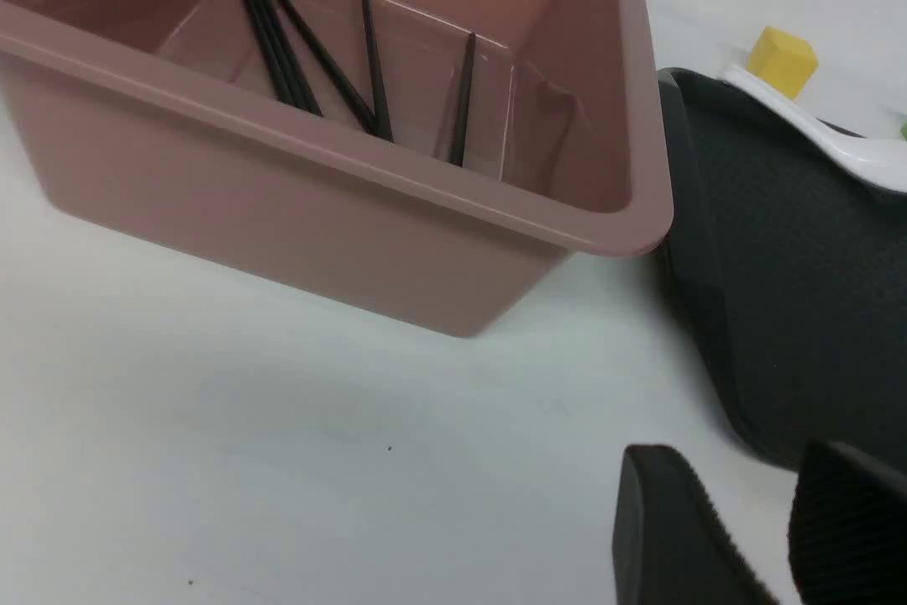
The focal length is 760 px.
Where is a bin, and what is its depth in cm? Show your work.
Pixel: (326, 192)
Edges: (34, 168), (666, 168)
Apparent size = 666 - 34 = 632 px
Real size ≈ 20.7 cm
Distance from the camera = focal length · real size / apparent size = 760 · 20.7 / 632 = 24.9 cm
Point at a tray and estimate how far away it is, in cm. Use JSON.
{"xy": [830, 294], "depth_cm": 38.8}
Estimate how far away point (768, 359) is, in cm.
33.5
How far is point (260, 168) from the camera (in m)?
0.222
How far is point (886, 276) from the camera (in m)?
0.420
